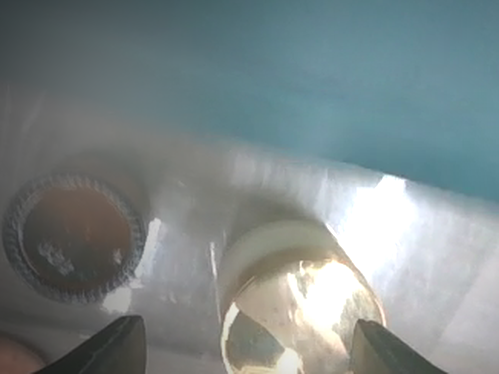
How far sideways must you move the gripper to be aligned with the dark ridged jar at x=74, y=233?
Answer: Left 55 millimeters
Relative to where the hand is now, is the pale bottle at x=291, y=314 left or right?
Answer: Right
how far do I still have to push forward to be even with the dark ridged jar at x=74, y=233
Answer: 47 millimeters
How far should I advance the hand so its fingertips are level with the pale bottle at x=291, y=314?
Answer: 21 millimeters
